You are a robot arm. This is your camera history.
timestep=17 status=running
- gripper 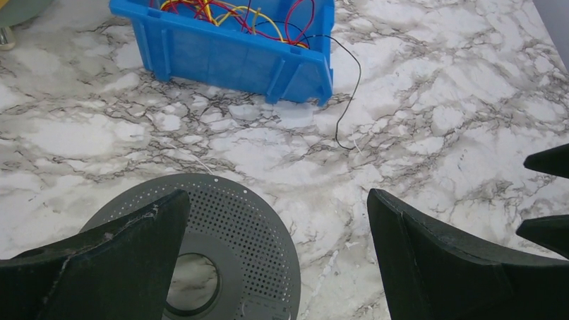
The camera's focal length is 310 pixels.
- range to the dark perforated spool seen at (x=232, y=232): 28.2cm.
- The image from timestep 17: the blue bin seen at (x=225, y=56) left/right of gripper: Left.
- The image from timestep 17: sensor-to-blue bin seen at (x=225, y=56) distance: 32.4cm.
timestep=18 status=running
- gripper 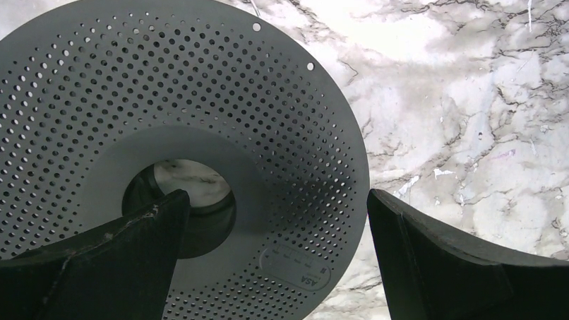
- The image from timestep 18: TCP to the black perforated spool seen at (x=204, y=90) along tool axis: 3.0cm.
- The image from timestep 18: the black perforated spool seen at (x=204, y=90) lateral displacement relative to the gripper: Left: 3.3cm.
